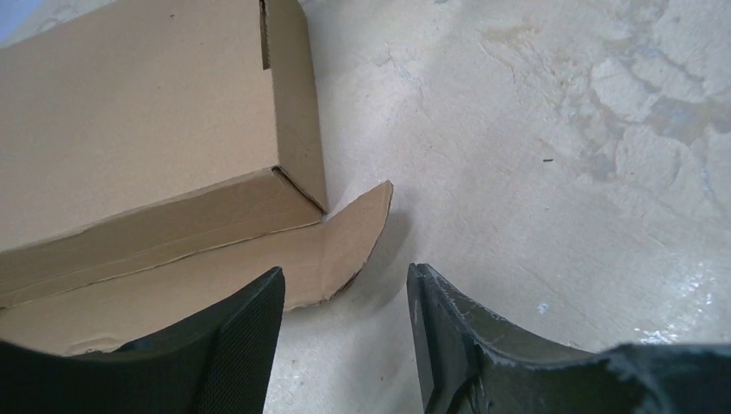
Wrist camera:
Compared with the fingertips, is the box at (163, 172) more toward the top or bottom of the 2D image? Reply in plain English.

The box at (163, 172) is nearer the top of the 2D image than the fingertips.

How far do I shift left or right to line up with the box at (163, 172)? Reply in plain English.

In the left-right direction, the box at (163, 172) is displaced from the claw by 9.4 centimetres left.

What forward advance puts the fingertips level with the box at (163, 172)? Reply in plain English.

The forward distance from the fingertips along the approach axis to the box at (163, 172) is 5.4 centimetres.

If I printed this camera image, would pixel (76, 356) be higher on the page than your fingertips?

No.

